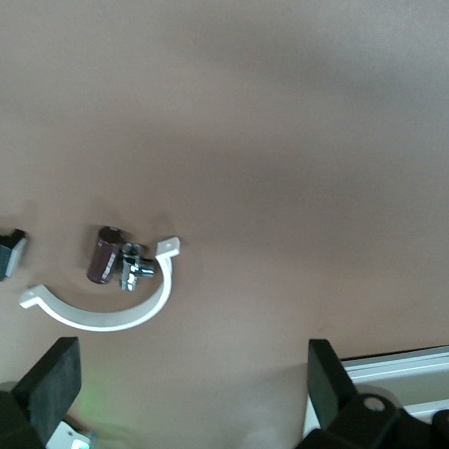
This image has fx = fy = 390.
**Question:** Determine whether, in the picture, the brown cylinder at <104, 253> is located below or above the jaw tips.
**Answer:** In the picture, the brown cylinder at <104, 253> is above the jaw tips.

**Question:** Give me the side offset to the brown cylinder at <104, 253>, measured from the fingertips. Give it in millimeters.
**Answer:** It comes to 112 mm to the left.

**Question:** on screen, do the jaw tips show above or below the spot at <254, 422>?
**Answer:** The jaw tips appear above the spot at <254, 422> in the photo.

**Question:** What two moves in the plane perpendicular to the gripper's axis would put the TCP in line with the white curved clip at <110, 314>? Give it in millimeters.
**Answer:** It's 128 mm to the left and 96 mm down.

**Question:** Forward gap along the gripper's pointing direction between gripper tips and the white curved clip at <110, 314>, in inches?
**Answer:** Close to 12.7 in.

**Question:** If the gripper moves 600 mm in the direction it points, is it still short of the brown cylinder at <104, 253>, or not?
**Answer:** No

